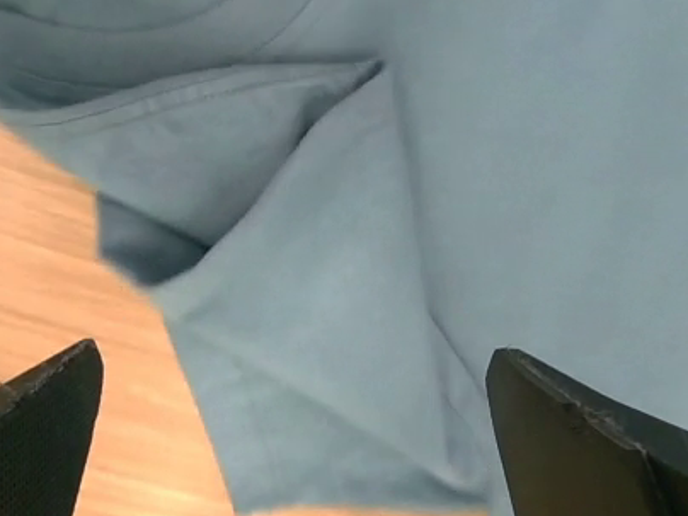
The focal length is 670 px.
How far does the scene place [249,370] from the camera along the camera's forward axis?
296 mm

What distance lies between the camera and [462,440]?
321mm

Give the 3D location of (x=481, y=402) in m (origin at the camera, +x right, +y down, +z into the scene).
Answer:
(0.064, 0.068, 0.316)

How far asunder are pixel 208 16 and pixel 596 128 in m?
0.159

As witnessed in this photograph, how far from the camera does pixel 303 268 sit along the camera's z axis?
28.3 centimetres

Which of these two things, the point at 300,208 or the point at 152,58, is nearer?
the point at 152,58

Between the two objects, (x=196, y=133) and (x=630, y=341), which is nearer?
(x=196, y=133)

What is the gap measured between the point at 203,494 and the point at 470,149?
20.3 cm

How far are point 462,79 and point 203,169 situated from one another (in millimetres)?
107

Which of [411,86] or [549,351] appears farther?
[549,351]

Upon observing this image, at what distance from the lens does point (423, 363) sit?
305 mm

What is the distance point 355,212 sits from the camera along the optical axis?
0.909ft

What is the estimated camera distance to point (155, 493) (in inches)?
12.38

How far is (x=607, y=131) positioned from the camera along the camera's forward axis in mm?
277

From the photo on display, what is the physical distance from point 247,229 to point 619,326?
6.86 inches

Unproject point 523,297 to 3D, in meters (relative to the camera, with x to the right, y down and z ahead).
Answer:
(0.079, 0.017, 0.299)

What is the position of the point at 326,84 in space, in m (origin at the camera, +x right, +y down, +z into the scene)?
(-0.007, -0.067, 0.259)

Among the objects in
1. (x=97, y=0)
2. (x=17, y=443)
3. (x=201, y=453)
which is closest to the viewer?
(x=17, y=443)

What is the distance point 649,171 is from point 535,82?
0.211 feet

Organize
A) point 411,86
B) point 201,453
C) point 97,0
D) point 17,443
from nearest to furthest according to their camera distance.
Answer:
point 17,443 → point 97,0 → point 411,86 → point 201,453

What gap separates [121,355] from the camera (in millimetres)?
287

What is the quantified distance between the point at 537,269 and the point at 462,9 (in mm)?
114

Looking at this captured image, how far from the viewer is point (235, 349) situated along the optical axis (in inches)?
11.51
